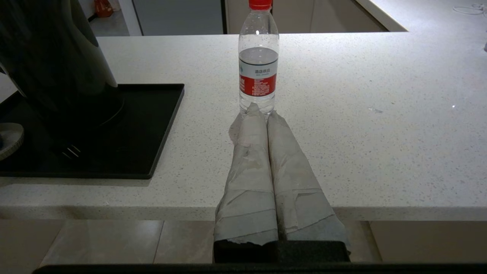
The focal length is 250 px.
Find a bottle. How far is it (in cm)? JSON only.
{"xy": [259, 34], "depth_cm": 34.3}
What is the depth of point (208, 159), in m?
0.381
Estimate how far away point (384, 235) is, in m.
0.997
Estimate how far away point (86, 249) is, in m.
1.052
